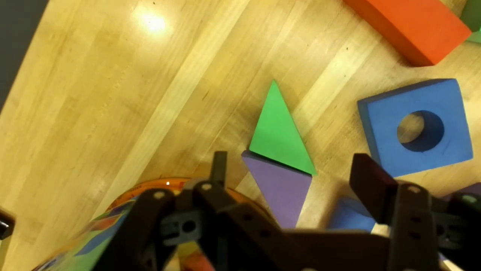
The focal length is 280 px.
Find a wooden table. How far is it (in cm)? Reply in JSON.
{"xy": [180, 75], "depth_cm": 31.7}
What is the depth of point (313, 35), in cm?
28.4
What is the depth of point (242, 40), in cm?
29.8
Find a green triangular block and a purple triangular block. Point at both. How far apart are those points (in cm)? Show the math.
Green triangular block: pixel (281, 137), depth ≈ 28.3 cm
Purple triangular block: pixel (283, 192), depth ≈ 29.1 cm
Offset across the image ≈ 5.8 cm
Depth offset = 29.1 - 28.3 = 0.8 cm
Straight-line distance = √(offset across the image² + depth offset²) = √(5.8² + 0.8²) = 5.9 cm
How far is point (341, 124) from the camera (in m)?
0.296
